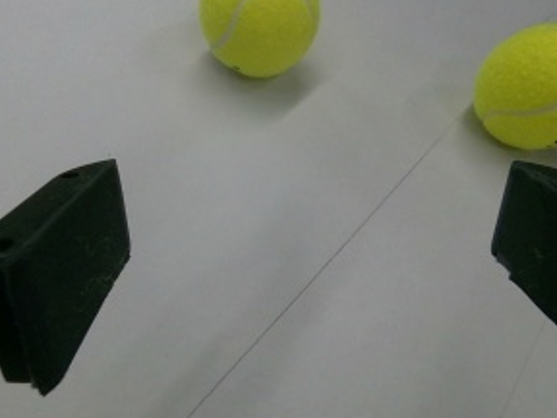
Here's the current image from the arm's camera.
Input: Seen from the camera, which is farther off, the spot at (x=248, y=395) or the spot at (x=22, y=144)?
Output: Probably the spot at (x=22, y=144).
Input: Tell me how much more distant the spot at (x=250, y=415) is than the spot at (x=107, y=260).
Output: I'd say 64 mm.
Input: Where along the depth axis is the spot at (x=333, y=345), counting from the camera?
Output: Approximately 170 mm.
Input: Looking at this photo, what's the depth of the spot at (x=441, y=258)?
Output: The camera is 201 mm from the spot at (x=441, y=258).
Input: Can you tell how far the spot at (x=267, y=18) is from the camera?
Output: Around 206 mm.
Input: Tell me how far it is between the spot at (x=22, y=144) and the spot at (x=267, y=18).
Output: I get 133 mm.
